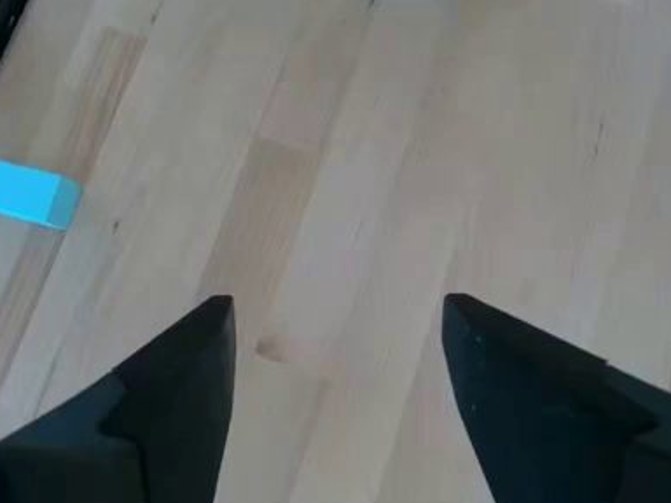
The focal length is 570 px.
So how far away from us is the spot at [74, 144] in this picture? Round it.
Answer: The camera is 36 centimetres from the spot at [74, 144].
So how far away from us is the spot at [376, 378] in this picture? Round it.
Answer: The camera is 34 centimetres from the spot at [376, 378].
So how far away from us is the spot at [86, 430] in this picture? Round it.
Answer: The camera is 6 centimetres from the spot at [86, 430].
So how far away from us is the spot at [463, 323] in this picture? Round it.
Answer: The camera is 10 centimetres from the spot at [463, 323].
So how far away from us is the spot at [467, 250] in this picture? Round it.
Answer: The camera is 36 centimetres from the spot at [467, 250].
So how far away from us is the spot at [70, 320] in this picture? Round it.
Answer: The camera is 34 centimetres from the spot at [70, 320].
